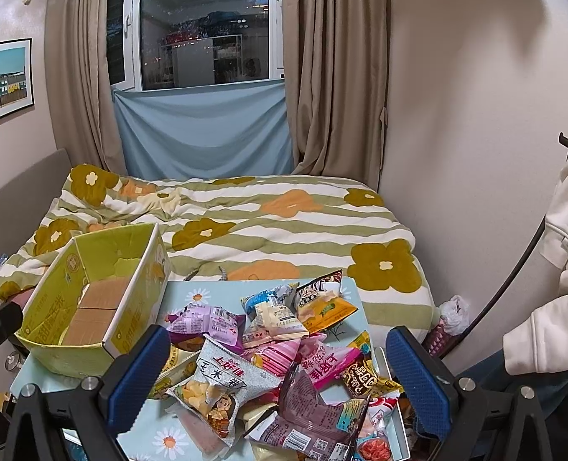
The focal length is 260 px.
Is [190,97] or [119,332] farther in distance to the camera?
[190,97]

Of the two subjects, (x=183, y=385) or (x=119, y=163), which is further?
(x=119, y=163)

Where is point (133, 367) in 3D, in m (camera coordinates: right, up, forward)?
(-0.053, -0.047, 0.069)

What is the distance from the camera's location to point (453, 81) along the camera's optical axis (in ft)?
2.569

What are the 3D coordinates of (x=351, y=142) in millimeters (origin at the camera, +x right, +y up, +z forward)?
(429, 570, 1539)

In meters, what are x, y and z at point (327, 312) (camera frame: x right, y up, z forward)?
(0.075, -0.140, 0.420)

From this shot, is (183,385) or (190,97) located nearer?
(183,385)

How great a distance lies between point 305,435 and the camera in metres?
0.195

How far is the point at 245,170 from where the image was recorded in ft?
5.759

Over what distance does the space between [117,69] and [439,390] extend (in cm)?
202.7

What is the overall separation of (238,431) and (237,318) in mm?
203

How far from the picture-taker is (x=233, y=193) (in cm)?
127.7

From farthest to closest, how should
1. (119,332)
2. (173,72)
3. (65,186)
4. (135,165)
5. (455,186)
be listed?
1. (135,165)
2. (173,72)
3. (65,186)
4. (455,186)
5. (119,332)

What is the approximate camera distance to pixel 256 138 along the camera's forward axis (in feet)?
5.415

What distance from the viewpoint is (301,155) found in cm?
158.0

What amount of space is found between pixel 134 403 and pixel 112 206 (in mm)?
1339

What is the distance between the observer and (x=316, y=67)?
1286 millimetres

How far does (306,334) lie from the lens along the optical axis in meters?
0.356

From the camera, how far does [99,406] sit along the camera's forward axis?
49 millimetres

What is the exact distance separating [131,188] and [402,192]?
1.499m

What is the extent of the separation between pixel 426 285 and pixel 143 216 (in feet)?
4.149

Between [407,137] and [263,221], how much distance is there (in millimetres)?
912

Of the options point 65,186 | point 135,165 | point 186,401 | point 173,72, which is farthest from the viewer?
point 135,165
